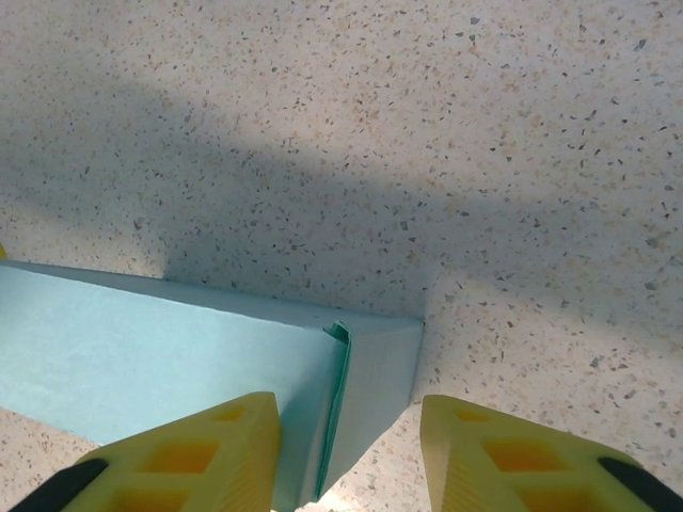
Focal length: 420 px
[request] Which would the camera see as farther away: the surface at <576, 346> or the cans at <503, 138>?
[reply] Not in frame
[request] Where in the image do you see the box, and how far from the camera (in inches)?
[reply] <161, 341>, 5 inches
